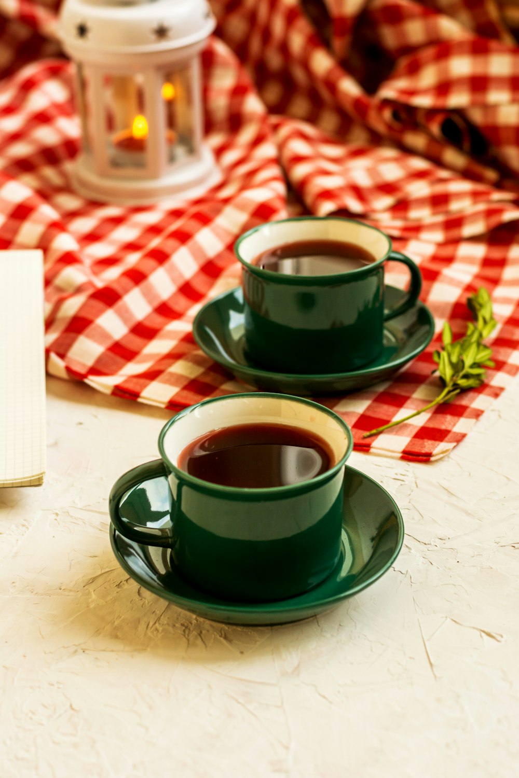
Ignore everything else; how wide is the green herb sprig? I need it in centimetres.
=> Maybe 3.4 cm.
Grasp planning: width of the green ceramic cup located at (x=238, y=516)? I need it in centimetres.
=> 9.5 cm, roughly.
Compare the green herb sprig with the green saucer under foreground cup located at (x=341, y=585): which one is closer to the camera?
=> The green saucer under foreground cup sits closer.
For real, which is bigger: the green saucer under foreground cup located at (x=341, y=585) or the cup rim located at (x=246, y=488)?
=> The green saucer under foreground cup, I'd say.
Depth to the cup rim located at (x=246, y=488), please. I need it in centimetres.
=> The camera is 64.2 cm from the cup rim located at (x=246, y=488).
